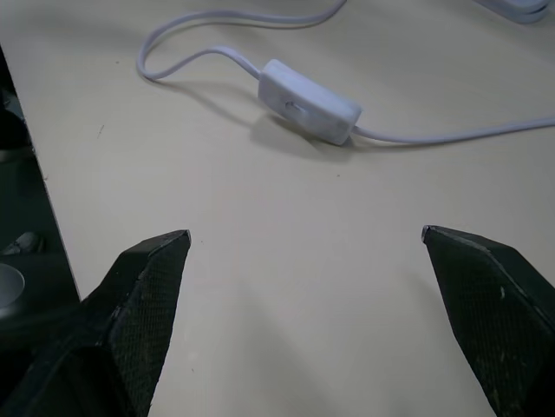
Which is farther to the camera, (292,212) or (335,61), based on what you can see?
(335,61)

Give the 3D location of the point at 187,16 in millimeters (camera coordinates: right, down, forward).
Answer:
(-73, -164, 292)

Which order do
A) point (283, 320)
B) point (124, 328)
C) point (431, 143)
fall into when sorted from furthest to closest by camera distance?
point (431, 143) → point (283, 320) → point (124, 328)

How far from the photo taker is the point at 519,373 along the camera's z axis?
0.063 meters

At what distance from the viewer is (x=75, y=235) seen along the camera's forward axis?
0.615ft

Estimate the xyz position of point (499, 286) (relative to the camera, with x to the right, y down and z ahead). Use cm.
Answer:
(4.6, 1.6, 6.8)

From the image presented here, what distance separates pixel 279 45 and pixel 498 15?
0.180m

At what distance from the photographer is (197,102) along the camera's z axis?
0.781 ft

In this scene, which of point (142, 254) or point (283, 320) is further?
point (283, 320)

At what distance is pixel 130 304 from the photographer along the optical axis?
0.063 metres

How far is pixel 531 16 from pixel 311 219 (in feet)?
0.814

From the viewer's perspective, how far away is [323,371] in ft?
0.449

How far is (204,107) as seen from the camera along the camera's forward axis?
235 mm

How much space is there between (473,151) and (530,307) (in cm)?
16.4

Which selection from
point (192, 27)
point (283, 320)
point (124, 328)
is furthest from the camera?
point (192, 27)

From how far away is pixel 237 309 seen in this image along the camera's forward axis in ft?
0.502

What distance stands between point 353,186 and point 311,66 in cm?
10.8

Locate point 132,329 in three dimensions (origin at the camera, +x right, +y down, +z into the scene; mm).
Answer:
(-26, 23, 63)

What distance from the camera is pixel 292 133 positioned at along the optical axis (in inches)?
8.65

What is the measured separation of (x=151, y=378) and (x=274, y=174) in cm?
14.7

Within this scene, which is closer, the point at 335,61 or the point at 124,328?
the point at 124,328

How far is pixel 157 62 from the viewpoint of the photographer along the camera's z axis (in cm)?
26.2

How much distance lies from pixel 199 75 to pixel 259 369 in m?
0.205
